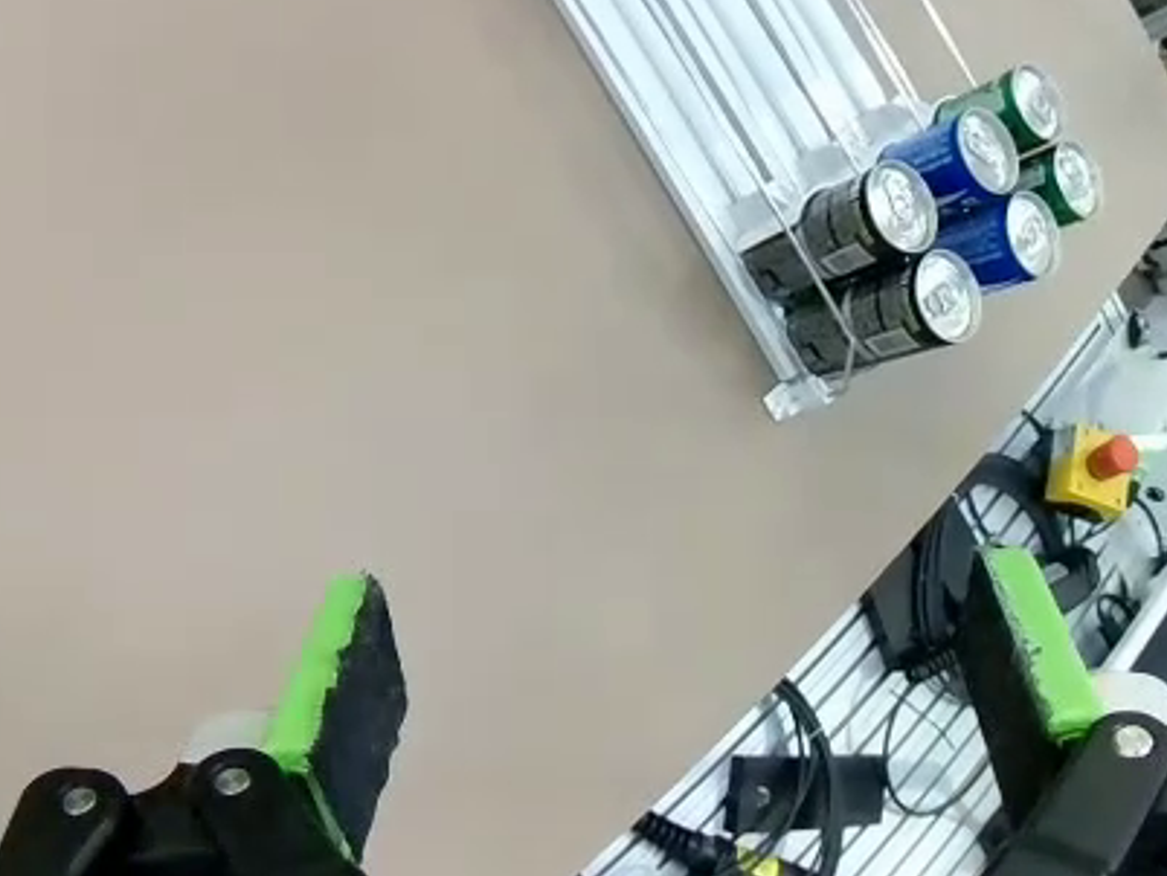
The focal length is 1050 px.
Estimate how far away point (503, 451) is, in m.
0.535
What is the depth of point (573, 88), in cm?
60.8
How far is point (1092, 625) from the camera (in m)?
0.954
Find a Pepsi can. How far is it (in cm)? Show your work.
Location: (1005, 236)
Edge pixels: (986, 207), (1019, 282)
Apparent span = sqrt((1019 - 986)**2 + (282 - 207)**2) = 82 px
Real span ~ 4.7 cm
Distance = focal length * real span / apparent span = 1050 * 4.7 / 82 = 60.2 cm
